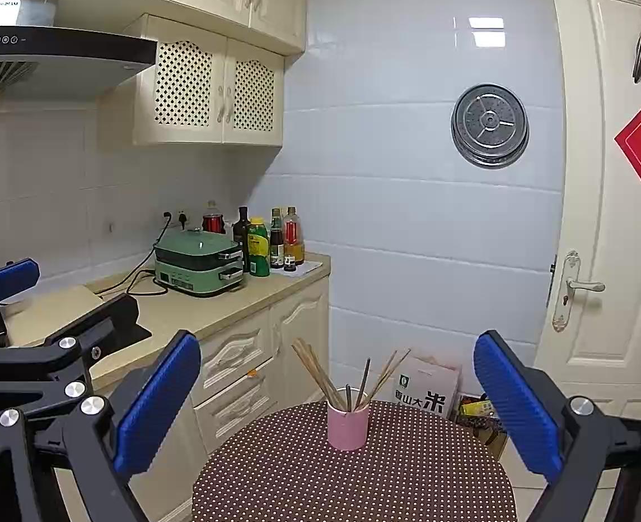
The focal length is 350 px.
The distance from the camera to the surface at (422,222) comes out to 124.0 cm.
The range from the camera to the surface at (226,63) is 111.6 cm.
Between the surface at (185,508) and the surface at (359,243), the nearer to the camera turns out to be the surface at (185,508).
